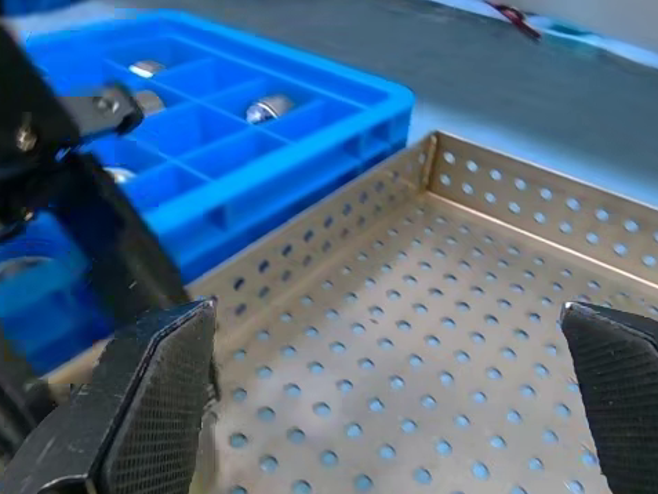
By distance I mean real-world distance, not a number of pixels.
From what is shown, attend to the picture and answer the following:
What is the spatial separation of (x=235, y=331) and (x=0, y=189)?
0.12m

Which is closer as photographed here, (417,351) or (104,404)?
(104,404)

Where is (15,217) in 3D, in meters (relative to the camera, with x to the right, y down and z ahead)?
(-0.081, -0.008, 0.139)

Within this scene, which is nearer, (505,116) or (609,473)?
(609,473)

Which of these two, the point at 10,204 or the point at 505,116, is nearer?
the point at 10,204

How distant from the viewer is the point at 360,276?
0.883 ft

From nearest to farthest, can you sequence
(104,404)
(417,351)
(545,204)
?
1. (104,404)
2. (417,351)
3. (545,204)

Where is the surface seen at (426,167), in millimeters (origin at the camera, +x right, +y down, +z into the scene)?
(57, -47, 323)

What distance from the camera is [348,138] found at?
267mm

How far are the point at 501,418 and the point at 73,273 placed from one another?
0.536ft

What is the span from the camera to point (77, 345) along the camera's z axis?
182 mm

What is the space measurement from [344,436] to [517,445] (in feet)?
0.21

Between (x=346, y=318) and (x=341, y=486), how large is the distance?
81 mm

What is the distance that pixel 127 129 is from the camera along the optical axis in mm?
165

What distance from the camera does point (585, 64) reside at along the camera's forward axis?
54.7 centimetres

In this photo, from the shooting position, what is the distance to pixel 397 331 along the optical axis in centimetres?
24.3

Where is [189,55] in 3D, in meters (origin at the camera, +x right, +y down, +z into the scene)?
(-0.102, -0.139, 0.401)

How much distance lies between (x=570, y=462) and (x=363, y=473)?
0.08 m

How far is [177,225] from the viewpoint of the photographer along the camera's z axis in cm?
20.0

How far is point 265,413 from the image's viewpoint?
0.672 feet

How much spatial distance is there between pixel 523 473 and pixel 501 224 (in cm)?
15.7

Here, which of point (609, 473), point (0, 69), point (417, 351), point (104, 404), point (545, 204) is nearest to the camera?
point (104, 404)

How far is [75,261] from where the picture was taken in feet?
0.57
